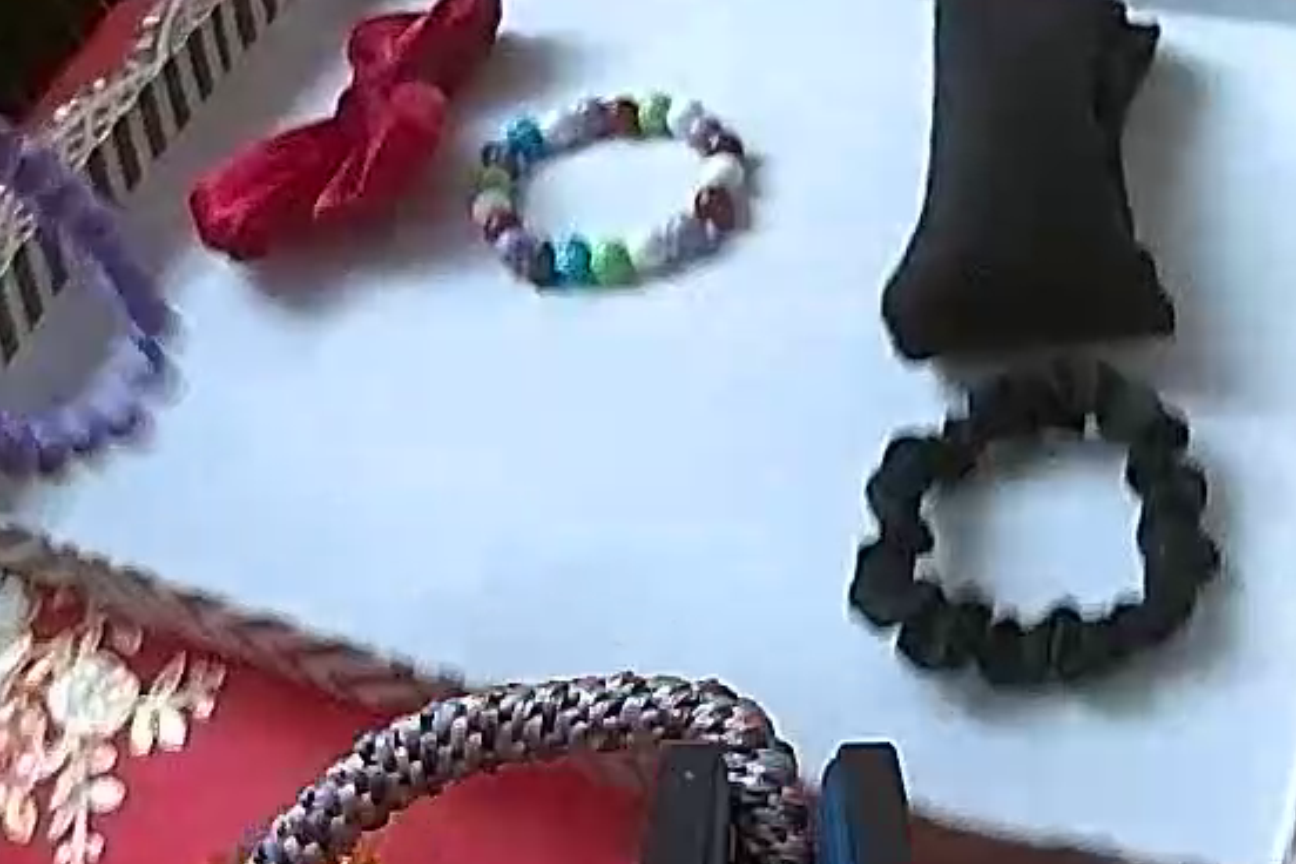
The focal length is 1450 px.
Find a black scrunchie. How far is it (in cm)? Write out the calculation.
Pixel: (942, 628)
Edges: (860, 555), (1207, 499)
Size in the image = sqrt((1207 - 860)^2 + (555 - 499)^2) = 351 px
Real size: about 6.3 cm
Depth = focal length * real size / size in the image = 1450 * 6.3 / 351 = 26.0 cm
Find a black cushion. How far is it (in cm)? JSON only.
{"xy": [1022, 247], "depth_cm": 27.0}
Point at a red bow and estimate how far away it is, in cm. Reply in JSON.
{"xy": [329, 172], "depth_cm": 35.5}
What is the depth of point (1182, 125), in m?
0.314
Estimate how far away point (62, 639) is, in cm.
31.6
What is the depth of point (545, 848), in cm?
25.2
